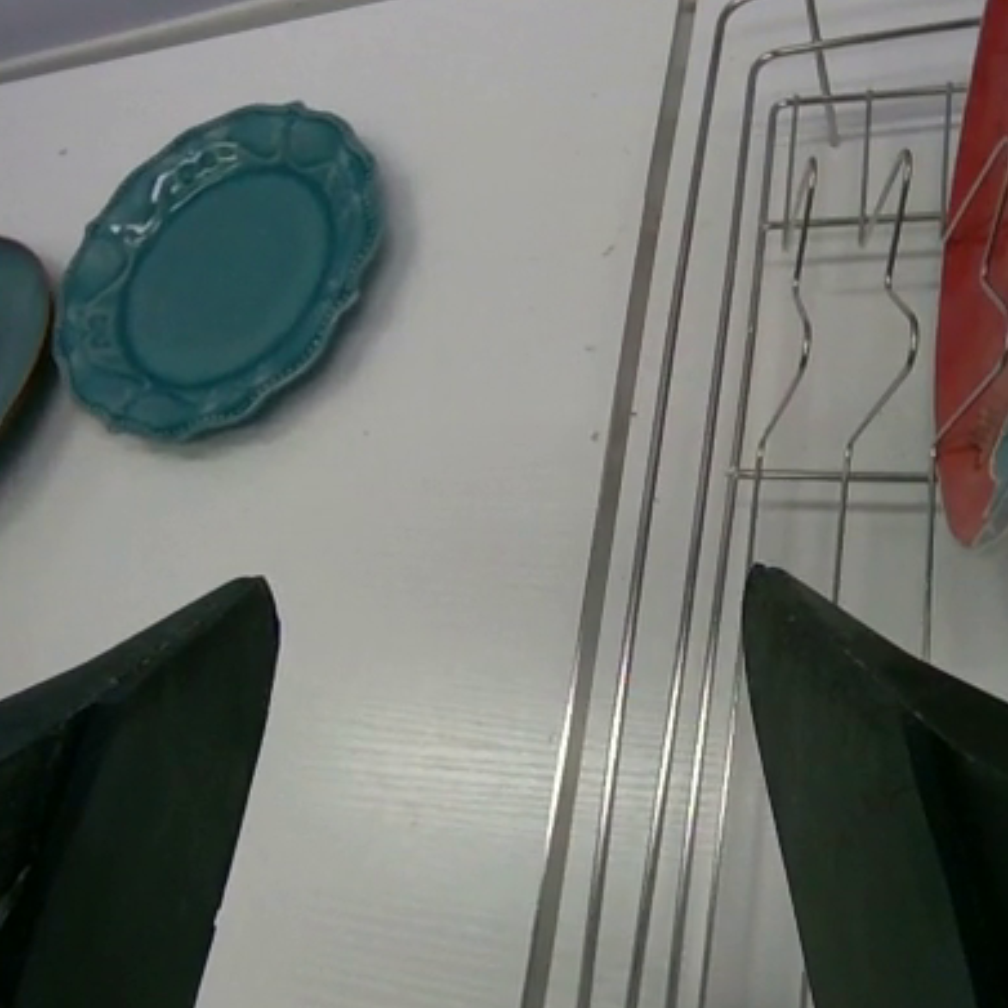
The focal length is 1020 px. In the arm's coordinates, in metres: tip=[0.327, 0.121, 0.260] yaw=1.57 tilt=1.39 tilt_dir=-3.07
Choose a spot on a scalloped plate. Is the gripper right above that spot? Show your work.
Scalloped plate: at (215, 277)
Spot straight below the gripper: (791, 831)
Gap right in the picture ≈ -0.265 m
Gap up in the picture ≈ 0.296 m
Picture right, in the arm's axes = (cos(yaw), sin(yaw)) = (cos(1.57), sin(1.57)) = (0.001, 1.000)
Picture up, in the arm's axes = (-sin(yaw), cos(yaw)) = (-1.000, 0.001)
Move = gap right × picture right + gap up × picture up = -0.265 × (0.001, 1.000) + 0.296 × (-1.000, 0.001) = (-0.296, -0.265) m
Target = tip + move = (0.327, 0.121) + (-0.296, -0.265) = (0.031, -0.144) m
Length of the move = √((-0.296)² + (-0.265)²) = 0.397 m
Lined up (within 0.02 m)? 0.397 ≥ 0.02, so no
